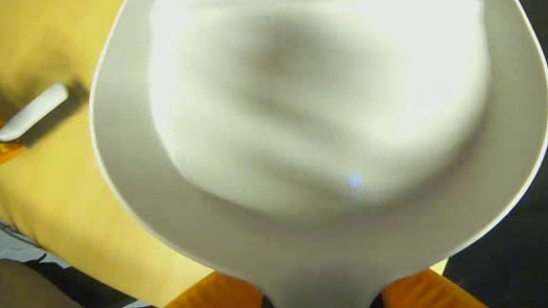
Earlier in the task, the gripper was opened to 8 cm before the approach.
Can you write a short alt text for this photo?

A blurry close-up from a gripper camera shows a large, smooth, pale object over a yellow surface.

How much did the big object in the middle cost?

Can't tell from the photo

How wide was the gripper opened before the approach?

8 cm

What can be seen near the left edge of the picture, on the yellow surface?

A white, rounded, handle-like object

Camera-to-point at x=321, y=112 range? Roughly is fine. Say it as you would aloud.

sixteen centimetres

